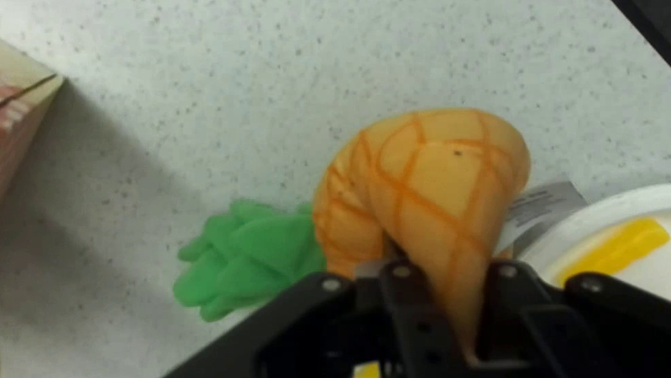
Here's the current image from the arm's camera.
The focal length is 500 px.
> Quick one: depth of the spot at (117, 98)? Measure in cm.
22.7 cm.
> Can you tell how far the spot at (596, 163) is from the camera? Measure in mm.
239 mm.
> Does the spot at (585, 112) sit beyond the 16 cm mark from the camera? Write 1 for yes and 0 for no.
1
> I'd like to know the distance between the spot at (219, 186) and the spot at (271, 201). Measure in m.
0.026 m.
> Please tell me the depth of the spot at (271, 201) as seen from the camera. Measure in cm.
24.7 cm.
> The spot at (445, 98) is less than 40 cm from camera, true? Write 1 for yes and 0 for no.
1
